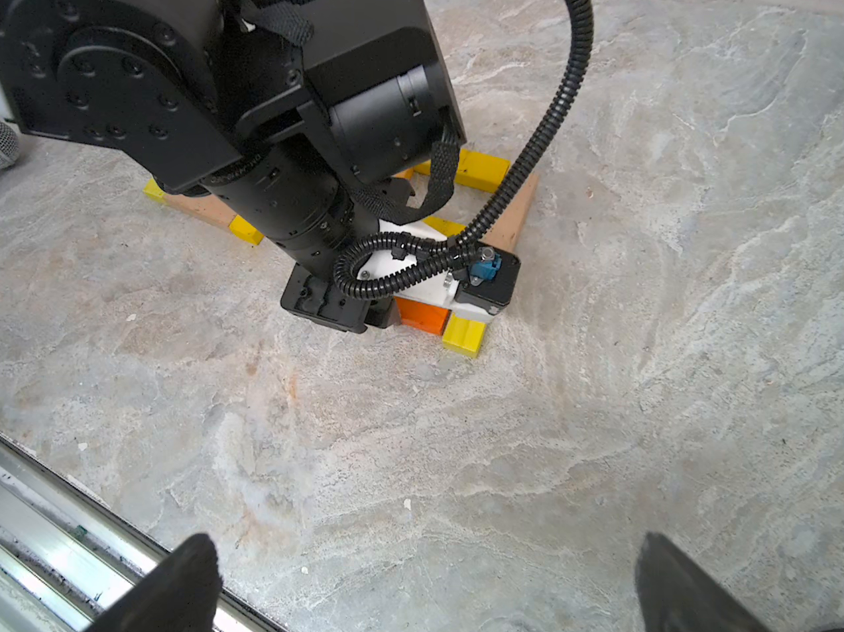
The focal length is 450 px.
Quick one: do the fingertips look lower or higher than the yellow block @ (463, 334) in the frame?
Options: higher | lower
lower
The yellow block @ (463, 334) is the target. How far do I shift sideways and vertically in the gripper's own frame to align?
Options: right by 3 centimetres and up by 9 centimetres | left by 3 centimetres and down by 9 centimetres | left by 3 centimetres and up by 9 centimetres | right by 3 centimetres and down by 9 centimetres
right by 3 centimetres and down by 9 centimetres
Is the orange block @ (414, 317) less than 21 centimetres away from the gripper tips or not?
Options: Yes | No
No
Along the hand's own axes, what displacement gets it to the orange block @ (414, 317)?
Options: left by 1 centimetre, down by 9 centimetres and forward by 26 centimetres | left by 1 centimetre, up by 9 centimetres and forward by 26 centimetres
left by 1 centimetre, down by 9 centimetres and forward by 26 centimetres
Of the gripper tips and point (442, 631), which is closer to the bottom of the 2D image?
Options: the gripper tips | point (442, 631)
point (442, 631)
